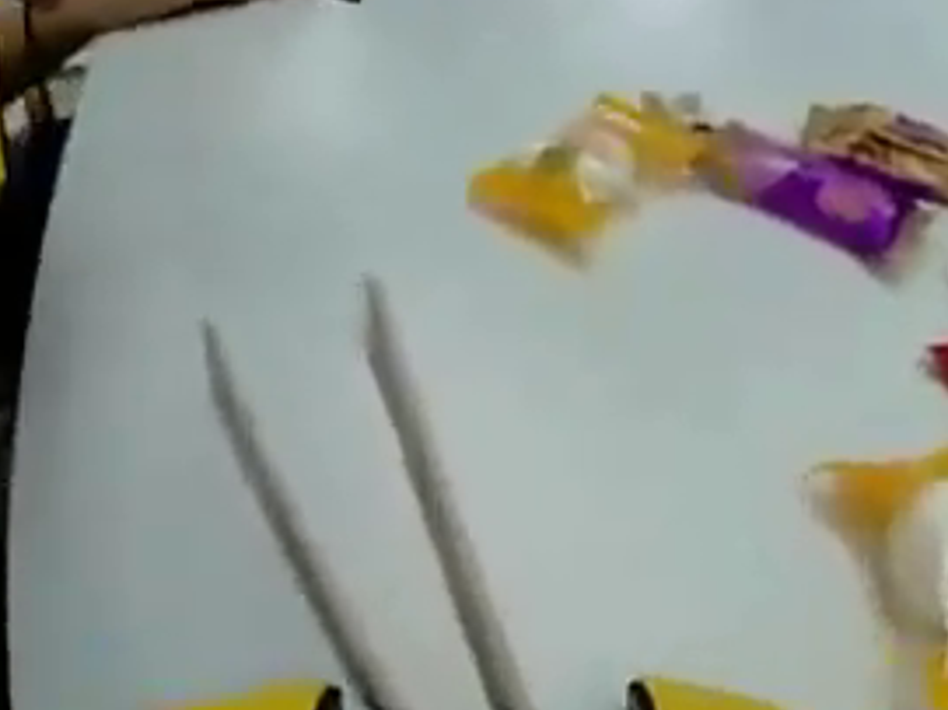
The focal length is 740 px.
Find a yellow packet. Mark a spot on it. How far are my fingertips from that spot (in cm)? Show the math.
Where the fingertips would meet: pixel (547, 643), depth ~ 12.8 cm
Yellow packet: pixel (624, 148), depth ~ 24.4 cm
Forward = object depth - fingertip depth = 24.4 - 12.8 = 11.6 cm
Right of the fingertips ~ 3.6 cm
Down from the fingertips ~ -12.1 cm
Total distance = sqrt(forward**2 + right**2 + down**2) = sqrt(11.6**2 + 3.6**2 + (-12.1)**2) = 17.1 cm
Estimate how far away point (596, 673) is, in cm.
13.0
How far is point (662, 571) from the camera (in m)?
0.146
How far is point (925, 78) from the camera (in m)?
0.344
